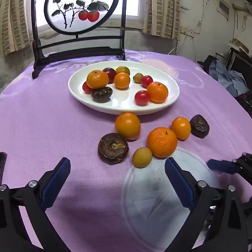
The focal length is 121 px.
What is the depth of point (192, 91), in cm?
29.9
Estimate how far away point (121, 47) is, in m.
0.39
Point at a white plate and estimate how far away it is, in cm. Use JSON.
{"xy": [125, 109], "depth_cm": 17.6}
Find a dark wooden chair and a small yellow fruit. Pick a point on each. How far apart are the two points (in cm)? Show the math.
Dark wooden chair: pixel (78, 53), depth ≈ 39.3 cm
Small yellow fruit: pixel (142, 156), depth ≈ 14.5 cm
Difference across the image ≈ 36.8 cm
Depth difference = 39.3 - 14.5 = 24.8 cm
Straight-line distance = sqrt(difference across the image^2 + depth difference^2) = sqrt(36.8^2 + 24.8^2) = 44.4 cm
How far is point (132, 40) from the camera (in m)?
0.88
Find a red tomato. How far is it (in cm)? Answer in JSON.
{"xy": [141, 98], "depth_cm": 21.6}
